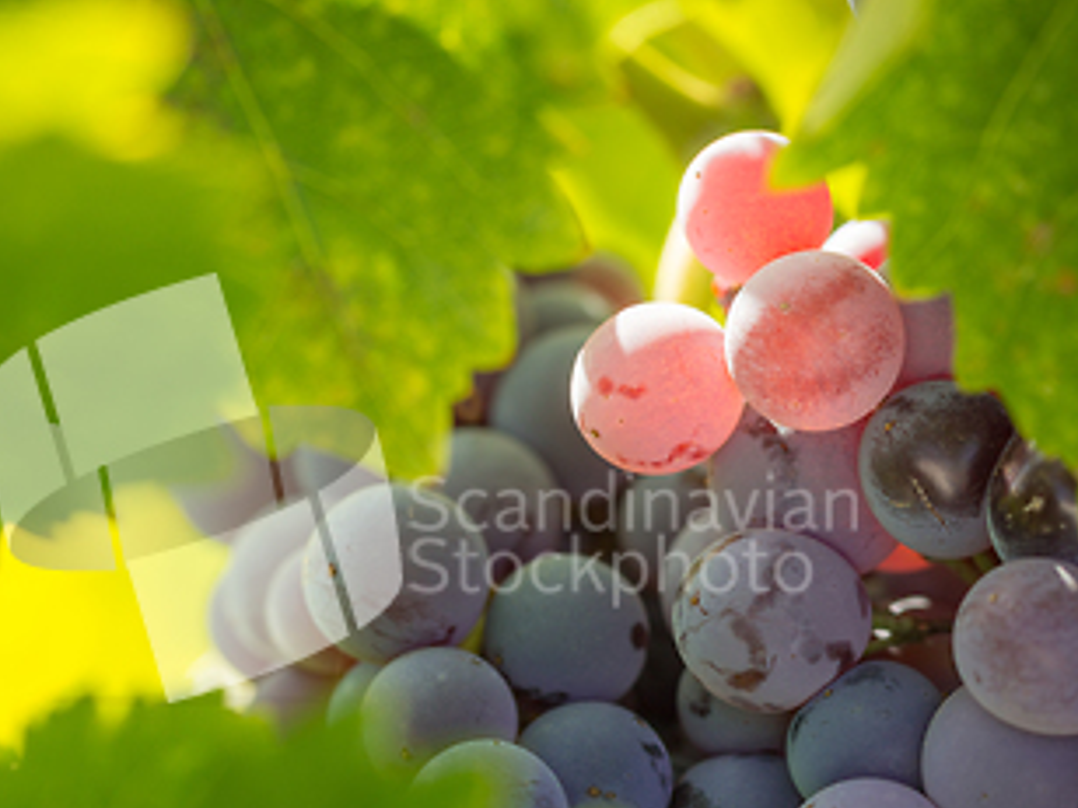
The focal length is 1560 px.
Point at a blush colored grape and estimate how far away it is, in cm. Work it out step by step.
Location: (813, 341)
Edges: (733, 372), (901, 309)
Size in the image = √((901 - 733)² + (372 - 309)²) = 179 px
Physical size ≈ 1.2 cm
Depth = focal length × physical size / size in the image = 1560 × 1.2 / 179 = 10.5 cm
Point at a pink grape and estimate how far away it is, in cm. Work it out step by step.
Location: (656, 390)
Edges: (649, 473), (663, 306)
Size in the image = √((663 - 649)² + (473 - 306)²) = 168 px
Physical size ≈ 1.2 cm
Depth = focal length × physical size / size in the image = 1560 × 1.2 / 168 = 11.1 cm
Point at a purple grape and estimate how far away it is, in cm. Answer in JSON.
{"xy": [1013, 774], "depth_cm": 11.0}
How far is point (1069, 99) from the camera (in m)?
0.09
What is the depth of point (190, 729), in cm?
9.8
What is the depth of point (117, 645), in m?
0.14
